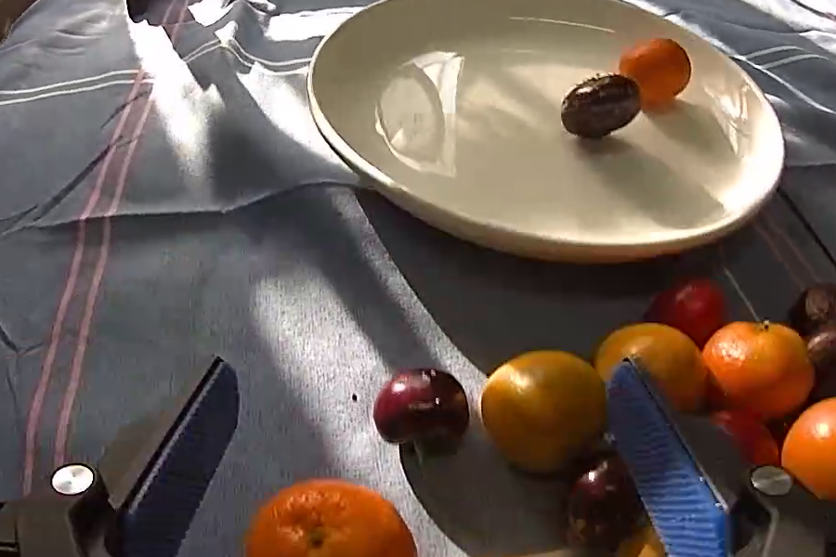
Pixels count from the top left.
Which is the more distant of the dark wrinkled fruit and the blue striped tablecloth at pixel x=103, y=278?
The dark wrinkled fruit.
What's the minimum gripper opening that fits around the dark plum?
0.029 m.
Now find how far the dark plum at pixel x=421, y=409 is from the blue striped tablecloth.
0.155 m.
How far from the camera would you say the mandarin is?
0.297 m.
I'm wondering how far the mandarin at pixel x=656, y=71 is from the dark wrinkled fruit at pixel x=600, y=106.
0.059 m.
